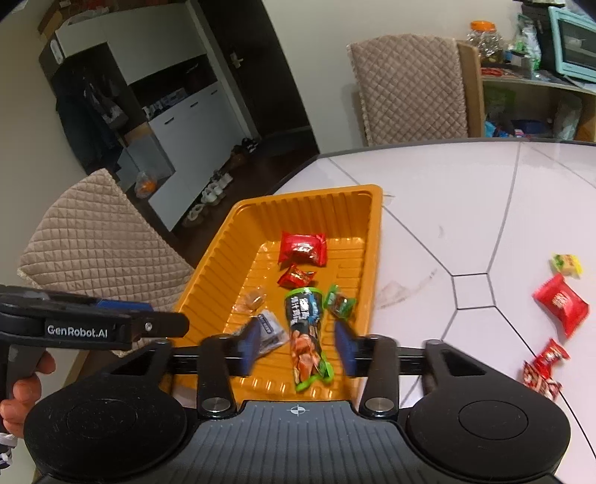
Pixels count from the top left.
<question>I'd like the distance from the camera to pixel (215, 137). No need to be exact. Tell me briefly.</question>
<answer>The z-distance from the camera to pixel (215, 137) is 251 cm.</answer>
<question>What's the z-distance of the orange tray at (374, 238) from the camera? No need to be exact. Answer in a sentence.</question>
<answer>Seen from the camera, the orange tray at (374, 238) lies at a depth of 27 cm.</answer>
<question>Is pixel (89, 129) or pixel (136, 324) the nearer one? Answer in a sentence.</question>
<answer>Of pixel (136, 324) and pixel (89, 129), the one nearer the lens is pixel (136, 324).</answer>
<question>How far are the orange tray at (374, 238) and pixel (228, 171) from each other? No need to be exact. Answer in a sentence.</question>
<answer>In the real scene, the orange tray at (374, 238) and pixel (228, 171) are separated by 258 cm, point to point.</answer>
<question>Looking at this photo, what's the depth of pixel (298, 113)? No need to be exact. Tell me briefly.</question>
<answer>From the lens, pixel (298, 113) is about 273 cm away.</answer>
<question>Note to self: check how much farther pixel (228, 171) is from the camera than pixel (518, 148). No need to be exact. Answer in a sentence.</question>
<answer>Along the optical axis, pixel (228, 171) is offset behind pixel (518, 148) by 219 cm.</answer>
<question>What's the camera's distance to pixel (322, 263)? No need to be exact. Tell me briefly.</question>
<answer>Pixel (322, 263) is at a depth of 35 cm.</answer>
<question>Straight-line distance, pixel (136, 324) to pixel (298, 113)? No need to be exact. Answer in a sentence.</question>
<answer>A string stretched from pixel (136, 324) to pixel (298, 113) would measure 304 cm.</answer>
